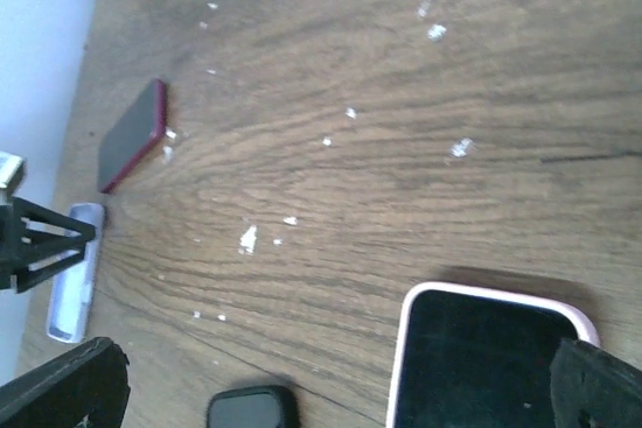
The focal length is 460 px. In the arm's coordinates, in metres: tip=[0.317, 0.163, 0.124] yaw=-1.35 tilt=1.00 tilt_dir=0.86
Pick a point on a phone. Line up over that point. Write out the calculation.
Phone: at (469, 418)
Where the gripper would land: (523, 359)
Offset right in the image: about -0.023 m
Offset up in the image: about -0.022 m
Image right, in the arm's axes = (cos(yaw), sin(yaw)) = (cos(-1.35), sin(-1.35)) = (0.219, -0.976)
Image up, in the arm's axes = (-sin(yaw), cos(yaw)) = (0.976, 0.219)
Move = offset right * image right + offset up * image up = -0.023 * (0.219, -0.976) + (-0.022) * (0.976, 0.219) = (-0.027, 0.018) m
Target = tip + move = (0.317, 0.163) + (-0.027, 0.018) = (0.290, 0.181) m
Length of the move = sqrt((-0.027)^2 + 0.018^2) = 0.032 m
Lined up already (within 0.02 m)? 0.032 >= 0.02, so no
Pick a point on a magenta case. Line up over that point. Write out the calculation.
Magenta case: at (138, 132)
Where the gripper would land: (523, 359)
Offset right in the image: about -0.356 m
Offset up in the image: about 0.206 m
Image right, in the arm's axes = (cos(yaw), sin(yaw)) = (cos(-1.35), sin(-1.35)) = (0.219, -0.976)
Image up, in the arm's axes = (-sin(yaw), cos(yaw)) = (0.976, 0.219)
Move = offset right * image right + offset up * image up = -0.356 * (0.219, -0.976) + 0.206 * (0.976, 0.219) = (0.123, 0.393) m
Target = tip + move = (0.317, 0.163) + (0.123, 0.393) = (0.440, 0.556) m
Length of the move = sqrt(0.123^2 + 0.393^2) = 0.412 m
Lined up already (within 0.02 m)? 0.412 >= 0.02, so no
